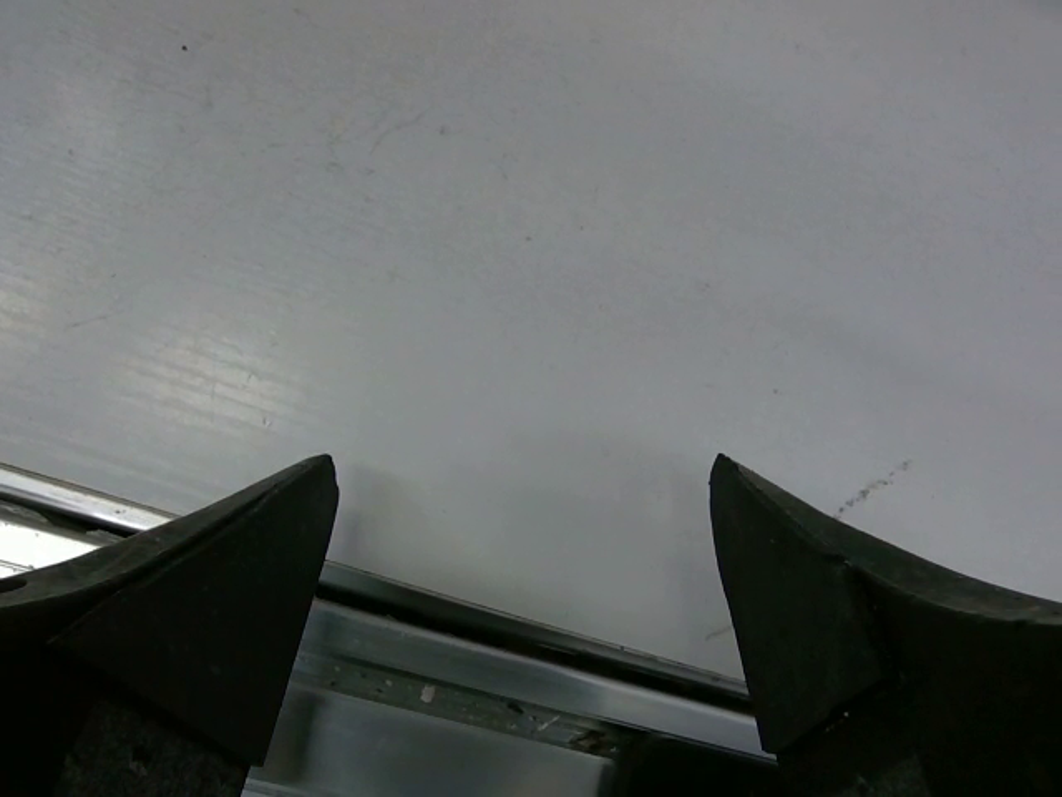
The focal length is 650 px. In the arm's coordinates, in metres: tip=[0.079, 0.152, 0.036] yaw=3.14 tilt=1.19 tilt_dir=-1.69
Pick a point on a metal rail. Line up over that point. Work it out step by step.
Metal rail: pixel (498, 640)
Spot straight below the gripper: (493, 497)
Gap right in the image ≈ 0.002 m
Gap up in the image ≈ -0.038 m
Image right, in the arm's axes = (cos(yaw), sin(yaw)) = (cos(3.14), sin(3.14)) = (-1.000, 0.002)
Image up, in the arm's axes = (-sin(yaw), cos(yaw)) = (-0.002, -1.000)
Move = gap right × image right + gap up × image up = 0.002 × (-1.000, 0.002) + (-0.038) × (-0.002, -1.000) = (-0.002, 0.038) m
Target = tip + move = (0.079, 0.152) + (-0.002, 0.038) = (0.077, 0.190) m
Length of the move = √((-0.002)² + 0.038²) = 0.038 m
Lined up already (within 0.02 m)? 0.038 ≥ 0.02, so no
